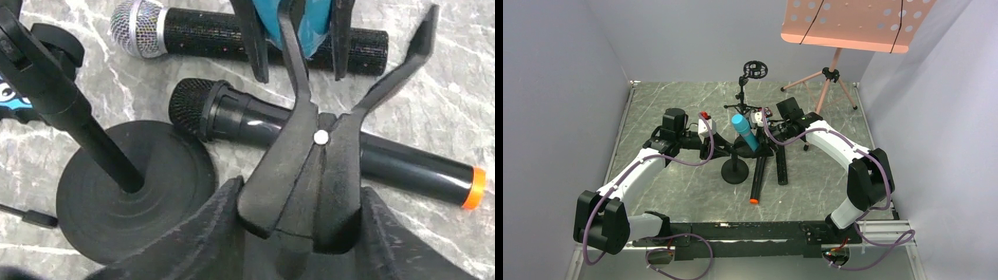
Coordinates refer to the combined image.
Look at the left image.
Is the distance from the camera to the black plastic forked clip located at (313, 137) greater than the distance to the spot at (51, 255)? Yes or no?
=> No.
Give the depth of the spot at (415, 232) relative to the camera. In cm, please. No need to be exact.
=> 33 cm.
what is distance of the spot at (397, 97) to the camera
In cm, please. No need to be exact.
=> 38 cm.
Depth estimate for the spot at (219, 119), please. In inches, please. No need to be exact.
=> 14 in.
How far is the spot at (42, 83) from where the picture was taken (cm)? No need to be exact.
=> 22 cm.
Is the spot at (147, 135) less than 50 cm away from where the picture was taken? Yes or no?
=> Yes.
